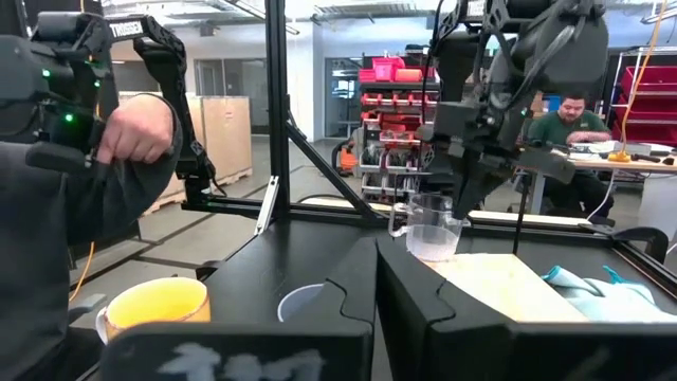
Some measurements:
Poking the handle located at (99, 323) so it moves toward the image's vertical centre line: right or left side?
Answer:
Left
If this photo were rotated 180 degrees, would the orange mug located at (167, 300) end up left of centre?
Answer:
No
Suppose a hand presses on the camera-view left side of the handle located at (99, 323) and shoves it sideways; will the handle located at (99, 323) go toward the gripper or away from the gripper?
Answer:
Toward the gripper
